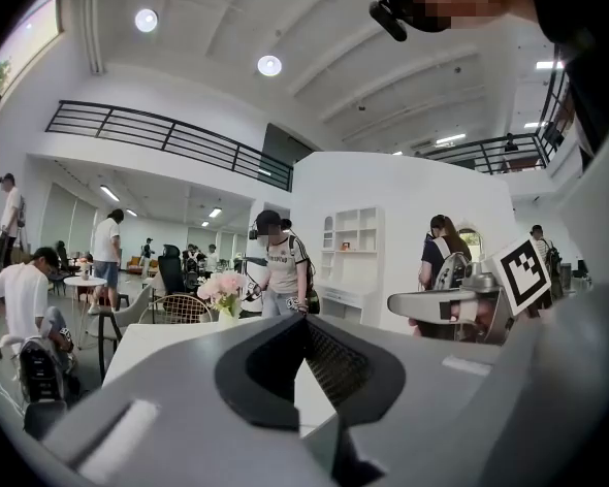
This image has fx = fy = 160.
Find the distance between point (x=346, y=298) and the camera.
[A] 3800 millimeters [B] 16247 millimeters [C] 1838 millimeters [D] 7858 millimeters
C
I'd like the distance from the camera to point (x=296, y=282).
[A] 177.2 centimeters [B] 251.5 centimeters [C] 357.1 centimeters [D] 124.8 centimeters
D
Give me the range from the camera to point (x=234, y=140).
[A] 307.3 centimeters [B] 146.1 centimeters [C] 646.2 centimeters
A
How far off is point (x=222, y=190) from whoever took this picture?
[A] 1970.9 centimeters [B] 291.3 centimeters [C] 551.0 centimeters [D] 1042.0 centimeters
B
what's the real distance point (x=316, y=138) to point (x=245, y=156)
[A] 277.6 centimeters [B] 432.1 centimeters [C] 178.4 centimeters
A
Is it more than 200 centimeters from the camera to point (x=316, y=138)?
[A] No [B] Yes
B
